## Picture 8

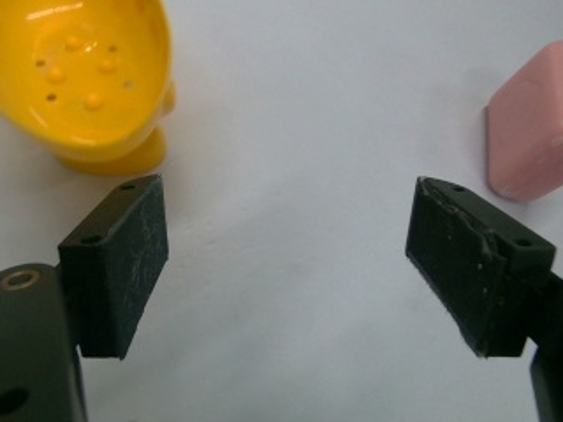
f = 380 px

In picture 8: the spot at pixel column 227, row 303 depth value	6.1 inches.
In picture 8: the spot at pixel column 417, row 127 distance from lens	9.1 inches.
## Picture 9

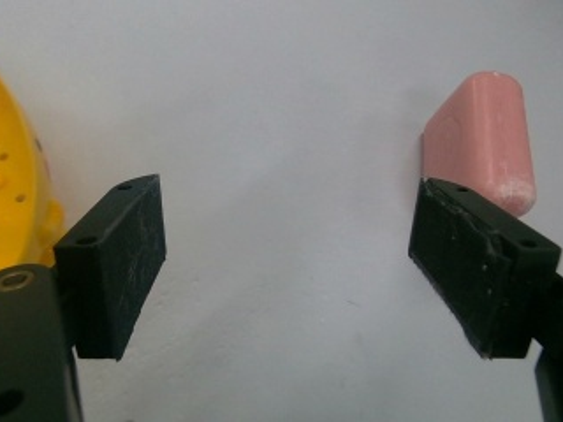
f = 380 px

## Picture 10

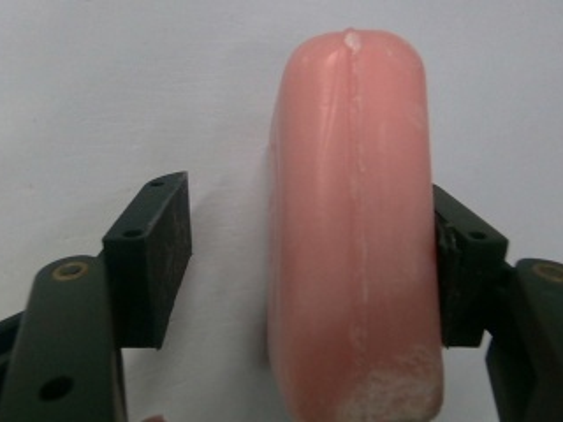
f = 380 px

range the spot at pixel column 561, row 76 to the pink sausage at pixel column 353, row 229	5.0 inches.
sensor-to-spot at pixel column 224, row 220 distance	4.7 inches.
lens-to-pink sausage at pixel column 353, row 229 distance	2.7 inches.
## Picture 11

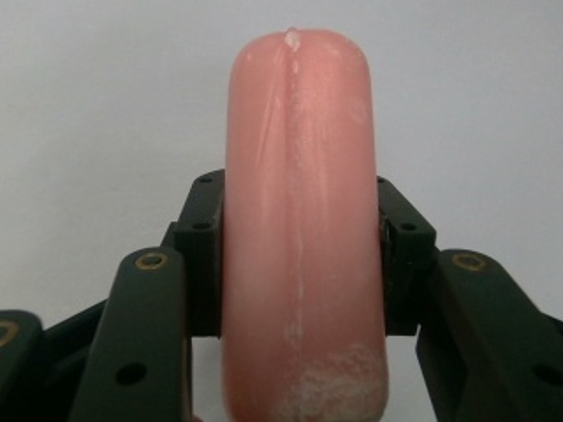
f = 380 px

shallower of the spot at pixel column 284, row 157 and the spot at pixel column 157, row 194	The spot at pixel column 284, row 157.
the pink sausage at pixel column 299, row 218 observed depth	3.1 inches.
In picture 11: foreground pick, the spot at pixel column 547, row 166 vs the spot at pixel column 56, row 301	The spot at pixel column 56, row 301.
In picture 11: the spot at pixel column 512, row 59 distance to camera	7.4 inches.
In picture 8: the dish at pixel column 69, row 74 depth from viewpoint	6.4 inches.
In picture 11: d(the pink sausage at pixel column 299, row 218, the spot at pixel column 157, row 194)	3.5 inches.
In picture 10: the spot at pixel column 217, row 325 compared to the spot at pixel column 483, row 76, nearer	The spot at pixel column 217, row 325.
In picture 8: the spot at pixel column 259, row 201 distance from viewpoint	7.2 inches.
